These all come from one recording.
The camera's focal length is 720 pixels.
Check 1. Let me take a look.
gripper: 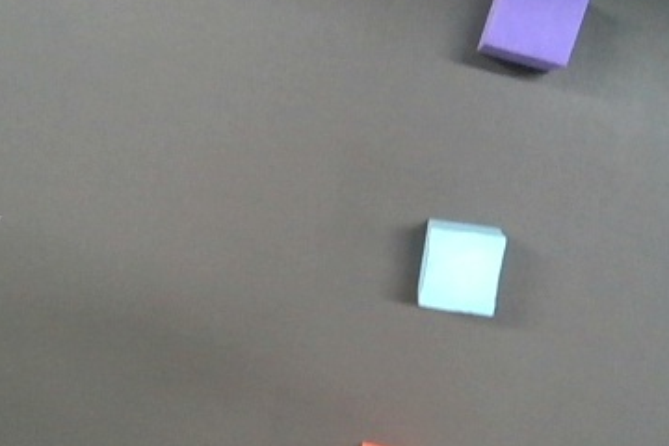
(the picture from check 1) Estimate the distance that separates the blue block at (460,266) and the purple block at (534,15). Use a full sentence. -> In the real scene, the blue block at (460,266) and the purple block at (534,15) are separated by 7.6 inches, point to point.
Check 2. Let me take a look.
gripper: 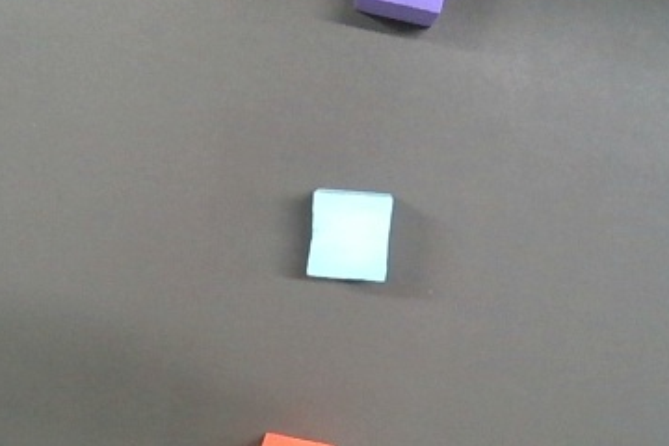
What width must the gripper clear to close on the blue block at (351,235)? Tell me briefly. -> The blue block at (351,235) is roughly 2.3 inches across.
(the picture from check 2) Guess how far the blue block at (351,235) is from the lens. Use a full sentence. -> The camera sees the blue block at (351,235) at a depth of 21.1 inches.
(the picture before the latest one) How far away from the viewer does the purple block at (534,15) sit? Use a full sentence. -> The z-distance from the camera to the purple block at (534,15) is 20.5 inches.
